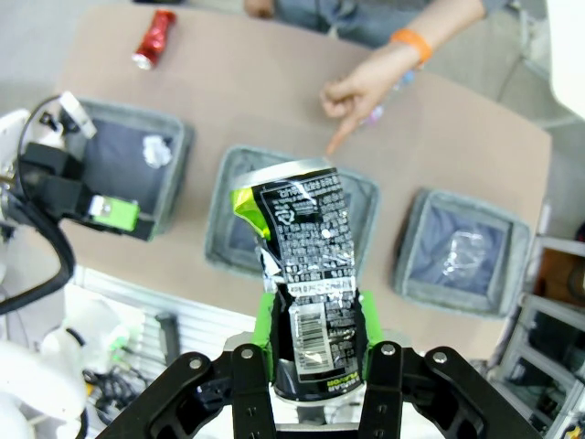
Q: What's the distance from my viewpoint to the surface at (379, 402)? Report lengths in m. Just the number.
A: 0.082
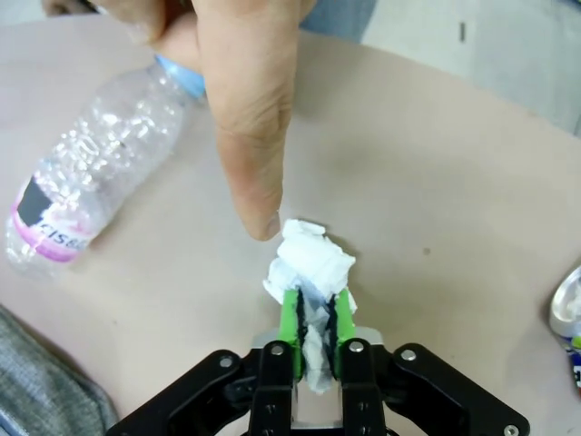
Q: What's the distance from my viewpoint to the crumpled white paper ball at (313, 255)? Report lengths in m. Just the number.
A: 0.141
